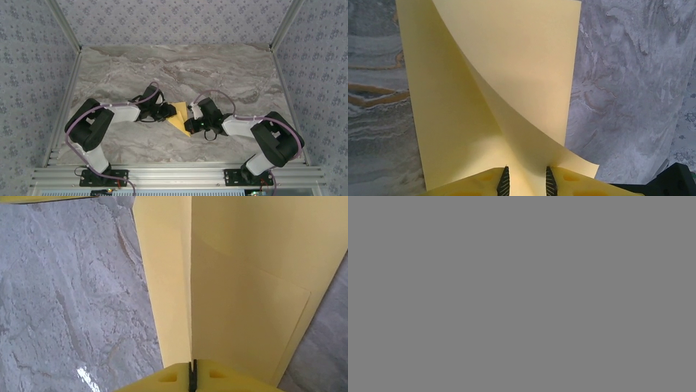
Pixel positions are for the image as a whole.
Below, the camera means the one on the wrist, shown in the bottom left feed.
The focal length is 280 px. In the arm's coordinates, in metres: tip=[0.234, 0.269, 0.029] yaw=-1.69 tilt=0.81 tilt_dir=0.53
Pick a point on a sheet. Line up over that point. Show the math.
Sheet: pixel (268, 203)
Where the gripper would land: (216, 368)
Gap right in the picture ≈ 0.025 m
Gap up in the picture ≈ 0.058 m
Picture right, in the arm's axes = (cos(yaw), sin(yaw)) = (cos(-1.69), sin(-1.69)) = (-0.119, -0.993)
Picture up, in the arm's axes = (-sin(yaw), cos(yaw)) = (0.993, -0.119)
Move = gap right · picture right + gap up · picture up = 0.025 · (-0.119, -0.993) + 0.058 · (0.993, -0.119) = (0.055, -0.032) m
Goal = tip + move = (0.234, 0.269) + (0.055, -0.032) = (0.289, 0.237) m
Length of the move = √(0.055² + (-0.032)²) = 0.064 m
Lined up already (within 0.02 m)? 0.064 ≥ 0.02, so no
